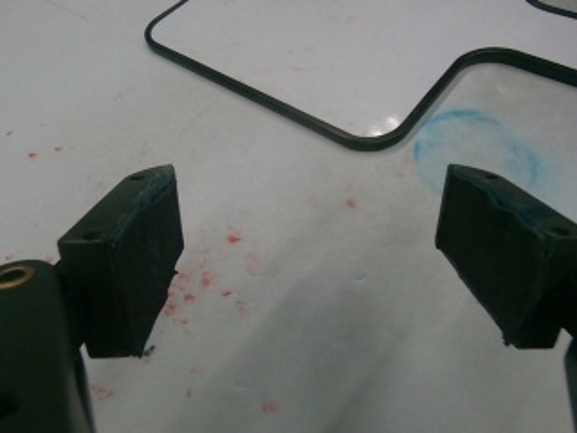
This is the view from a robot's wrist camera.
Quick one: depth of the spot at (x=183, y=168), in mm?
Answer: around 164 mm
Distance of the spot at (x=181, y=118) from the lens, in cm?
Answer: around 18.0 cm
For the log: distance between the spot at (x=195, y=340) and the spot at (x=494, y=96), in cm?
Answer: around 15.5 cm
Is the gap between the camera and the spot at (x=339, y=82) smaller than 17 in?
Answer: yes
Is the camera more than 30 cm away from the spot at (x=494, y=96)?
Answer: no
